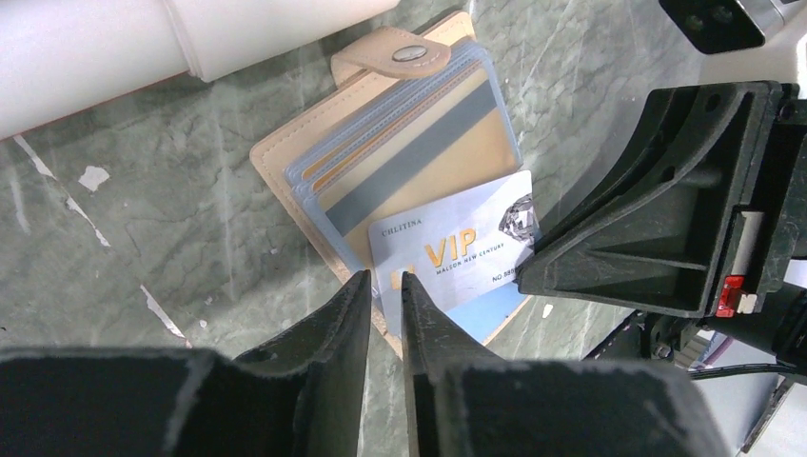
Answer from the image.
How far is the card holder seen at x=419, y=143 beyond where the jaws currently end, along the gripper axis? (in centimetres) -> About 4.2 centimetres.
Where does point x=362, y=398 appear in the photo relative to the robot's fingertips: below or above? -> Below.
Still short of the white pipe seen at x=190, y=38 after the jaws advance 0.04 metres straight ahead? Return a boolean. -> False
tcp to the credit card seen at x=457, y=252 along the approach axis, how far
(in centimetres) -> About 2.9 centimetres.
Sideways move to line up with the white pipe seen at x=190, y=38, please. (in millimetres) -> Left by 46 millimetres.
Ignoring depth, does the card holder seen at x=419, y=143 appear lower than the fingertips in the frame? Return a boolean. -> False.
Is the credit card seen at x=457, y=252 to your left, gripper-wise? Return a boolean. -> False
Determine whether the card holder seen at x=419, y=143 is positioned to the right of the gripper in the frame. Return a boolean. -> True
